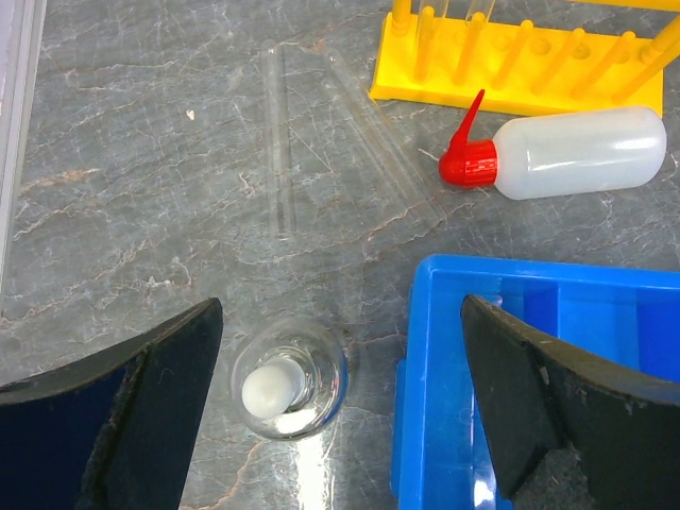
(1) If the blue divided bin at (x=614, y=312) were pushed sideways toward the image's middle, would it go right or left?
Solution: left
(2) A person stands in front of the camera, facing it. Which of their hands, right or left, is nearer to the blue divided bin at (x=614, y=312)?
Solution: left
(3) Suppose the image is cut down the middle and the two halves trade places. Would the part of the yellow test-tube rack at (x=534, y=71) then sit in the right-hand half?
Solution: no
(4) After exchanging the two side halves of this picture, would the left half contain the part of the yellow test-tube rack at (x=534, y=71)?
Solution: yes
